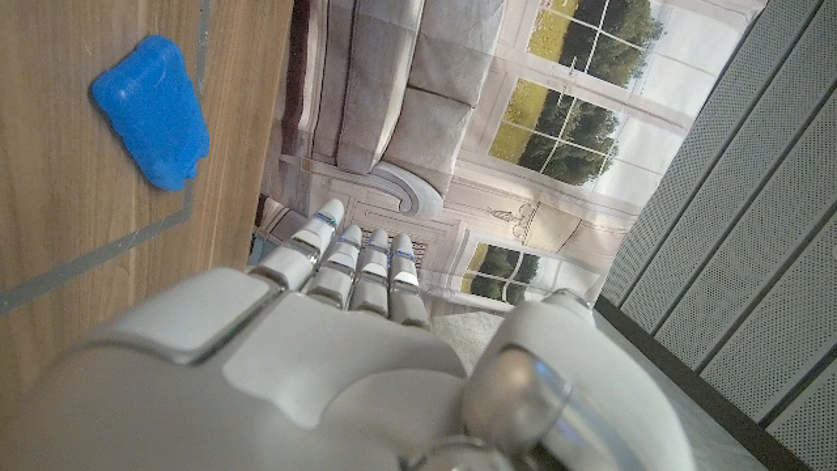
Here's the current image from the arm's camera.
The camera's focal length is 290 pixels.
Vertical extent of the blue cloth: 27 mm
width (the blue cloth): 78 mm
